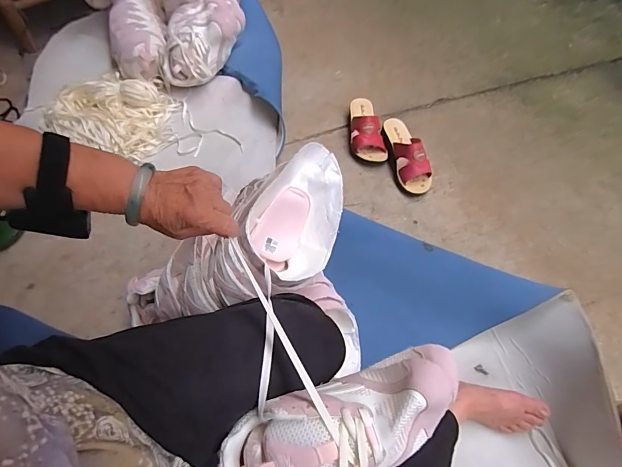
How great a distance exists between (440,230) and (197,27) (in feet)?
2.713

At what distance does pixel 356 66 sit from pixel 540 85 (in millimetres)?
538

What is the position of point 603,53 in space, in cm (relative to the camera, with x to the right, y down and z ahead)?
(90.1, -54.8, 133.2)

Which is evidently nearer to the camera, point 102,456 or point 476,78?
point 102,456

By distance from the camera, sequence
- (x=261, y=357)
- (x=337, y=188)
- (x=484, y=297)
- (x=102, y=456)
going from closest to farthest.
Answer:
1. (x=102, y=456)
2. (x=261, y=357)
3. (x=337, y=188)
4. (x=484, y=297)

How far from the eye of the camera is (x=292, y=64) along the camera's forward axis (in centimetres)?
122.2

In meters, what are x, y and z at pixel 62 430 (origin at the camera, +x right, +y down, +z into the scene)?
(-0.157, 0.124, 0.214)

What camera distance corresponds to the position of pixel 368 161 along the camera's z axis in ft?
3.357

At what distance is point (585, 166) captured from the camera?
106.4 cm

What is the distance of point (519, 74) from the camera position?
49.22 inches

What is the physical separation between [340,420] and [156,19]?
118.9 cm

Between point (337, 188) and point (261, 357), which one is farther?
point (337, 188)

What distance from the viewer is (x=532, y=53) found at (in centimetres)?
129.5

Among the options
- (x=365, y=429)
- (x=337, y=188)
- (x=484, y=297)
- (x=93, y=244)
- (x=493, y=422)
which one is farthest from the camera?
(x=93, y=244)

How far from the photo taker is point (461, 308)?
777mm

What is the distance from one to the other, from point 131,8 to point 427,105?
0.868 m

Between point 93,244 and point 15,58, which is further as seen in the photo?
point 15,58

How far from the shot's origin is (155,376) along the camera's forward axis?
340 mm

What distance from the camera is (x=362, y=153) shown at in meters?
1.020

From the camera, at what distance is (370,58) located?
4.048 feet

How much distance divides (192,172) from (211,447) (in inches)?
11.16

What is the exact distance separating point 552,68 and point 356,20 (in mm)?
620

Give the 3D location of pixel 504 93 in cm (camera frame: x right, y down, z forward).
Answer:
(55.5, -39.6, 120.5)
